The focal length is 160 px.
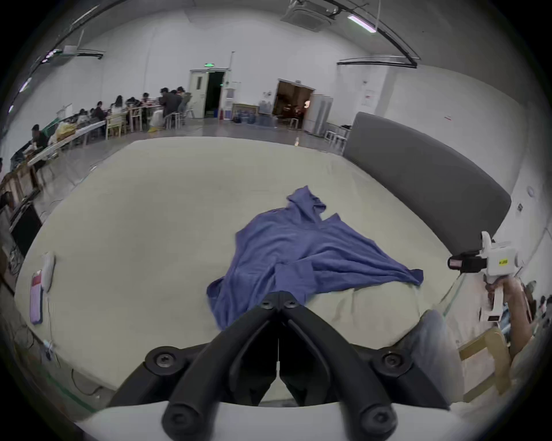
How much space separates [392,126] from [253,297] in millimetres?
1398

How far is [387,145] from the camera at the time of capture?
0.98 metres

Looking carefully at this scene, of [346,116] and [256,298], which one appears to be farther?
[346,116]

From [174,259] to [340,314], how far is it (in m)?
0.38

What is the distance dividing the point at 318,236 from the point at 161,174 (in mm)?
676

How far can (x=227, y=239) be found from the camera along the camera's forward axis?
0.39 m

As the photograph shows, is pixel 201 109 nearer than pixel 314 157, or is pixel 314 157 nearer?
pixel 314 157

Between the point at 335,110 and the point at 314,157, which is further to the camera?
the point at 335,110

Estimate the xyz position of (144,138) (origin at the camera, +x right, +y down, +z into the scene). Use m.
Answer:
(-3.048, -1.912, 2.645)

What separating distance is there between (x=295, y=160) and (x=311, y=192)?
0.40 meters

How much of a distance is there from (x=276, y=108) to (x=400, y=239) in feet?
24.84

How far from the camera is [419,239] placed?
0.59 metres

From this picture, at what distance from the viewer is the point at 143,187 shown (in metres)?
0.48

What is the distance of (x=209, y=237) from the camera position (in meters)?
0.39

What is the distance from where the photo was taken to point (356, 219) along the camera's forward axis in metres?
0.60

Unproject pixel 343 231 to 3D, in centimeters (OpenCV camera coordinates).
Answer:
(21.7, 3.4, 49.8)

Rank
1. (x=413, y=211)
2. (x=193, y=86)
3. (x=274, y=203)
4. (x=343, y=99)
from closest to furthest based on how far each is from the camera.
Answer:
(x=274, y=203), (x=413, y=211), (x=193, y=86), (x=343, y=99)

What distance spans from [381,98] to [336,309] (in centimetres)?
860.5

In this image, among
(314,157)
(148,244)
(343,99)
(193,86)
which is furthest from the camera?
(343,99)

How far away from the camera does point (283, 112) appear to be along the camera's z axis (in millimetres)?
6395

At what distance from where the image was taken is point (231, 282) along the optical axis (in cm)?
30.4

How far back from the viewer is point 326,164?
108.9cm

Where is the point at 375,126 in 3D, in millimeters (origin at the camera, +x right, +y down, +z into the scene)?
(823, -784, 1048)
